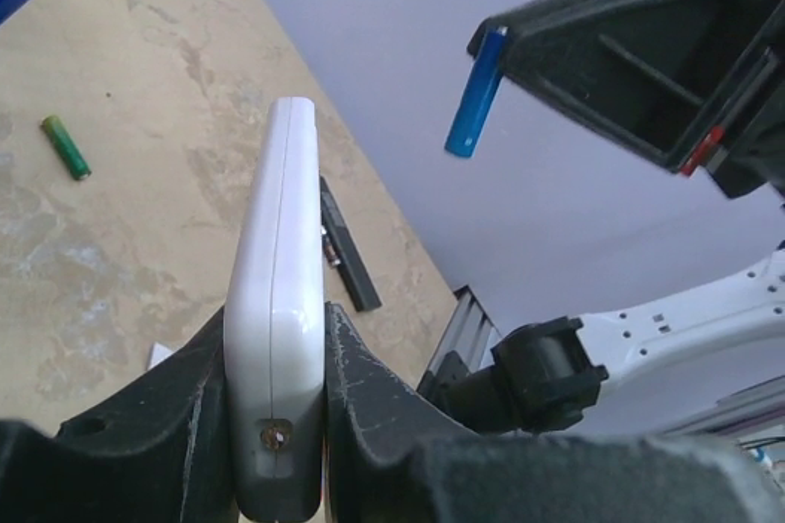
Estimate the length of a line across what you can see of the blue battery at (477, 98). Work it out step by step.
True span ≈ 4.2 cm
Edges: (457, 155), (503, 27)
Apparent span = sqrt((503 - 457)^2 + (155 - 27)^2) = 136 px
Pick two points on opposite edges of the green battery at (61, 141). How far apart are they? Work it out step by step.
True span ≈ 4.5 cm
Edges: (46, 117), (84, 177)
Apparent span = sqrt((84 - 46)^2 + (177 - 117)^2) = 71 px
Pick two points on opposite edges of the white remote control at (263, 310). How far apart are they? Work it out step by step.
True span ≈ 1.6 cm
Edges: (225, 310), (323, 310)
Apparent span = 323 - 225 = 98 px
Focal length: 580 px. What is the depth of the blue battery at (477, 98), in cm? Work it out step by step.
Depth = focal length * true span / apparent span = 580 * 4.2 / 136 = 17.9 cm
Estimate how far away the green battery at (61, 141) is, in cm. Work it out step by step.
Depth = focal length * true span / apparent span = 580 * 4.5 / 71 = 36.8 cm
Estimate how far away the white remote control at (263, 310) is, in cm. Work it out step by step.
Depth = focal length * true span / apparent span = 580 * 1.6 / 98 = 9.5 cm
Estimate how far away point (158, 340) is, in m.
0.345
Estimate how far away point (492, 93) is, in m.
0.187
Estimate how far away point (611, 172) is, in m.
0.735
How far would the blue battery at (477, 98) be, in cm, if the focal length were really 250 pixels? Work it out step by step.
Depth = focal length * true span / apparent span = 250 * 4.2 / 136 = 7.7 cm
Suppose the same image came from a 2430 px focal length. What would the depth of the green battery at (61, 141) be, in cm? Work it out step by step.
Depth = focal length * true span / apparent span = 2430 * 4.5 / 71 = 154.0 cm
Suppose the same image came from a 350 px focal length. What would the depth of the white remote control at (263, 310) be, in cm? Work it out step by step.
Depth = focal length * true span / apparent span = 350 * 1.6 / 98 = 5.7 cm
